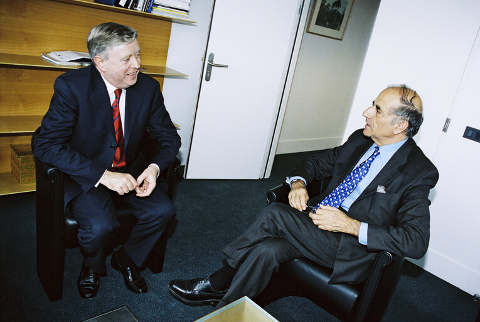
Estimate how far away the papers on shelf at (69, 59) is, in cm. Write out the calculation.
Edge pixels: (41, 56), (91, 58)
Physical size ≈ 33.2 cm
Size in pixels = √((91 − 41)² + (58 − 56)²) = 50 px
Focal length ≈ 370 px
Depth = focal length × physical size ÷ size in pixels = 370 × 33.2 ÷ 50 = 245.7 cm
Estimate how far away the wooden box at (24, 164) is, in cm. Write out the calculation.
Edge pixels: (22, 143), (23, 184)
Physical size ≈ 28.9 cm
Size in pixels = √((23 − 22)² + (184 − 143)²) = 41 px
Depth = focal length × physical size ÷ size in pixels = 370 × 28.9 ÷ 41 = 260.8 cm
